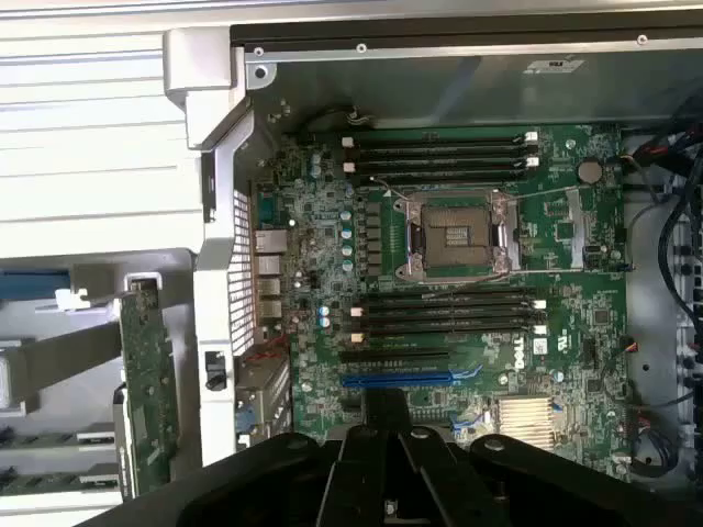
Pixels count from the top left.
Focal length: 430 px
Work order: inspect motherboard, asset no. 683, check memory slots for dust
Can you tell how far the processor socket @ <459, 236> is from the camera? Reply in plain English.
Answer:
Approximately 14.1 in.
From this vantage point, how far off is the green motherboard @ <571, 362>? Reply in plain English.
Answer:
About 14.2 in from the camera.
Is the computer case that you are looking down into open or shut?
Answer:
Open
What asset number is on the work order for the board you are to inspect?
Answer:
Asset no. 683
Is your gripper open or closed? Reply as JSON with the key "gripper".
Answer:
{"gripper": "closed"}
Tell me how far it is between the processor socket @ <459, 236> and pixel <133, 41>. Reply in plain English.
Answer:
13.2 in or so.
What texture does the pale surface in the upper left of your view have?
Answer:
It has long, parallel ridges running across it.
